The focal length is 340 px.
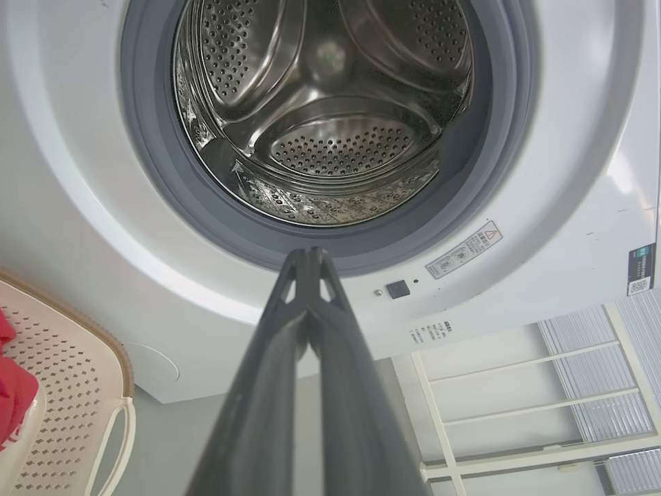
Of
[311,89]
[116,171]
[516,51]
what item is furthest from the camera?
[311,89]

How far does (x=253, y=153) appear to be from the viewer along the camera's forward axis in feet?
2.369

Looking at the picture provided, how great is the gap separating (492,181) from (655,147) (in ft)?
0.410

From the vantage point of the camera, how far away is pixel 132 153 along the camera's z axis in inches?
12.50

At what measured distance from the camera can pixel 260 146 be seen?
28.06 inches

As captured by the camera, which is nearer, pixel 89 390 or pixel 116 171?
pixel 116 171

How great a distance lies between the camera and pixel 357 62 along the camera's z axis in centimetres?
60.0

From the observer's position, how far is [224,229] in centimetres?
36.6

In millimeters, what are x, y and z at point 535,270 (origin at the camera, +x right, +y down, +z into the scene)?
(207, 23, 353)

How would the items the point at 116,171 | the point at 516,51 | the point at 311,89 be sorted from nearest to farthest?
the point at 516,51 < the point at 116,171 < the point at 311,89

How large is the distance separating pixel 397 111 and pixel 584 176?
0.418 meters

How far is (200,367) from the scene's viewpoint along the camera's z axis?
496mm

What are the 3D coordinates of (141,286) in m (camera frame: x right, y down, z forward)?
(-0.227, 0.047, 0.397)

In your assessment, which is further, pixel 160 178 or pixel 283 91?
pixel 283 91

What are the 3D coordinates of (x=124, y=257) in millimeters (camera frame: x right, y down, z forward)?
(-231, 11, 370)

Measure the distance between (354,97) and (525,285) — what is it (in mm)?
454

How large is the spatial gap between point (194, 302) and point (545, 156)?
0.397m

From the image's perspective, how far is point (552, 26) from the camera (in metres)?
0.242

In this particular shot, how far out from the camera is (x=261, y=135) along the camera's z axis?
0.699 meters

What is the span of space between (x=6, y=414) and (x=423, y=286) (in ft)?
1.502

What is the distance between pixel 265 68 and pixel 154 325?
48.5cm

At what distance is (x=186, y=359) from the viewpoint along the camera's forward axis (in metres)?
0.484
